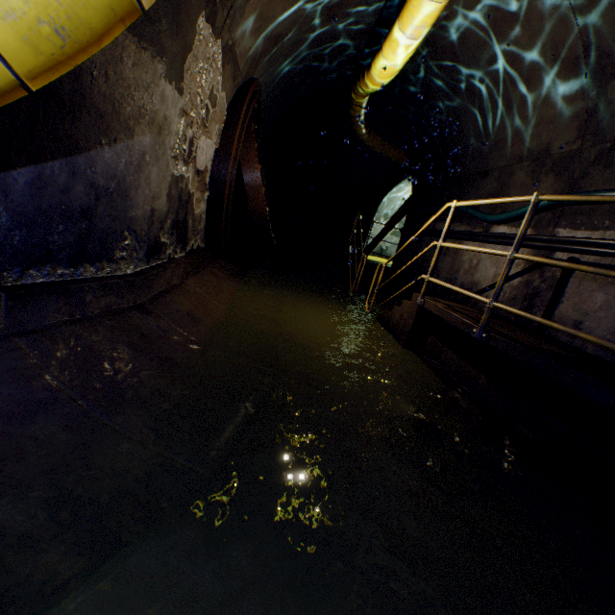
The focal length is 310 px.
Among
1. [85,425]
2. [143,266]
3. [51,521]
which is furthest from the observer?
[143,266]

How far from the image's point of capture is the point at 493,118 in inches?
200

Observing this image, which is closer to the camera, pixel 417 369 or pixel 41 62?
pixel 41 62

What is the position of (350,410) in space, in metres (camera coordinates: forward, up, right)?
(2.81, -0.94, 0.39)

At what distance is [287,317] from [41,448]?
12.4ft

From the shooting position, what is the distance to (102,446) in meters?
1.55

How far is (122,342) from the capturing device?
2.20 meters

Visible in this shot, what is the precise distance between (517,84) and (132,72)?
199 inches

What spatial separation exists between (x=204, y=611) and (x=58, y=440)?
3.33 feet

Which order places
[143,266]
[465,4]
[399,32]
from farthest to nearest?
1. [465,4]
2. [399,32]
3. [143,266]

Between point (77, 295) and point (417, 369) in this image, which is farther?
point (417, 369)

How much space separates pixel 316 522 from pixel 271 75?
21.4 ft

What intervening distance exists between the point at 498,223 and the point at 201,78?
470cm

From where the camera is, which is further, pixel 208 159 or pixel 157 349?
pixel 208 159

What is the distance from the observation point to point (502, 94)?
4.72 meters

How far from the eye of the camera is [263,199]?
4.87 metres

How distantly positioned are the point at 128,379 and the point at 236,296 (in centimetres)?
276

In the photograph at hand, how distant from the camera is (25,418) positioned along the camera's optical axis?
1.49 meters

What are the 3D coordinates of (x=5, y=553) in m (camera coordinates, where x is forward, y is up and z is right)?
(1.07, -0.85, -1.05)

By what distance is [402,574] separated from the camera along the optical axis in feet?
4.94

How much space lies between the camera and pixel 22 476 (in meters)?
1.30

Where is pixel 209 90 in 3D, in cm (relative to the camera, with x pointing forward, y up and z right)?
(339, 239, -108)

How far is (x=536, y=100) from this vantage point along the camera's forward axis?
4230 mm
